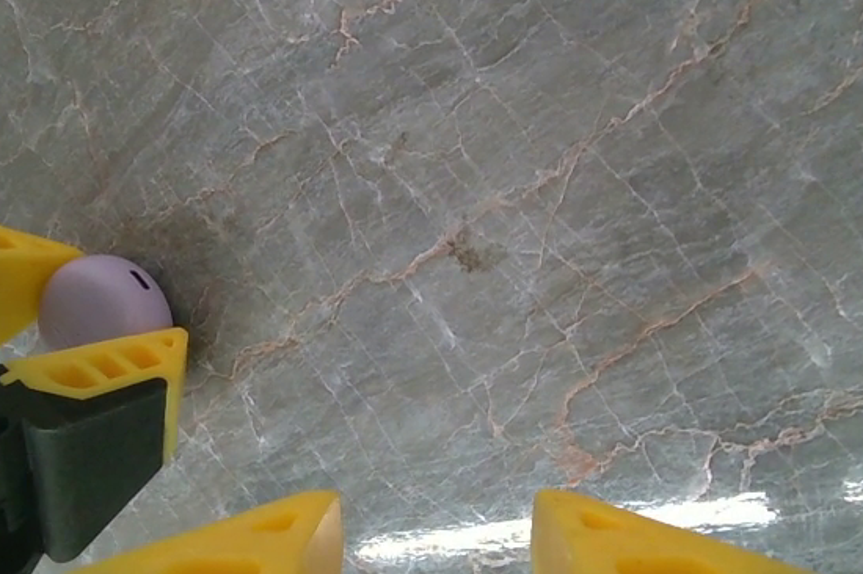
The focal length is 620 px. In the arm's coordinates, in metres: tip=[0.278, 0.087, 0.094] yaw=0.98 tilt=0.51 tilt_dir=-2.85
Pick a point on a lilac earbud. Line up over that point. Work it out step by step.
Lilac earbud: pixel (99, 298)
Where the gripper would land: (554, 379)
Gap right in the picture ≈ -0.144 m
Gap up in the picture ≈ 0.017 m
Picture right, in the arm's axes = (cos(yaw), sin(yaw)) = (cos(0.98), sin(0.98)) = (0.557, 0.830)
Picture up, in the arm's axes = (-sin(yaw), cos(yaw)) = (-0.830, 0.557)
Move = gap right × picture right + gap up × picture up = -0.144 × (0.557, 0.830) + 0.017 × (-0.830, 0.557) = (-0.094, -0.110) m
New position = tip + move = (0.278, 0.087) + (-0.094, -0.110) = (0.184, -0.023) m
Length of the move = √((-0.094)² + (-0.110)²) = 0.145 m
Lined up to begin with (within 0.02 m)? 0.145 ≥ 0.02, so no
